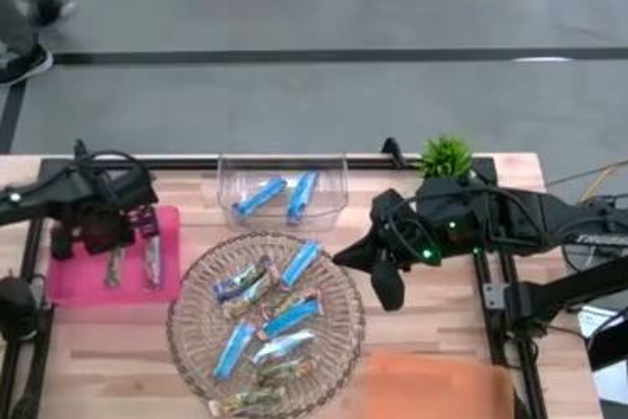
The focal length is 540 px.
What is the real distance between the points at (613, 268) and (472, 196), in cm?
34.3
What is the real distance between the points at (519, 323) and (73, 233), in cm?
78.1
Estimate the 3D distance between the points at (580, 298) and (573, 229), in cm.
25.2
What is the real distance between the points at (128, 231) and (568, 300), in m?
0.731
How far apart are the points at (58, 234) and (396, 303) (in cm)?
58.6
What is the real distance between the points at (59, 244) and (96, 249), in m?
0.064
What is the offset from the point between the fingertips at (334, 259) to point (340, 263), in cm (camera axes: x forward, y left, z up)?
-0.9, -0.8, -0.5
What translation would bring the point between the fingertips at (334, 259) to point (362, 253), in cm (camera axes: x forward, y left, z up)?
-4.4, -3.3, 1.1
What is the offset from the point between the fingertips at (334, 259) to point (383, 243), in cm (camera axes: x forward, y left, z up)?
-3.1, -6.4, 2.5
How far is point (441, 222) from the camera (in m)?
0.618
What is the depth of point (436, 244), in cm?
68.5
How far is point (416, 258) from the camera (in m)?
0.704
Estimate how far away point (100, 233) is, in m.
0.875
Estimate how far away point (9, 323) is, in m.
0.917
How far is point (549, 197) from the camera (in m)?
0.649
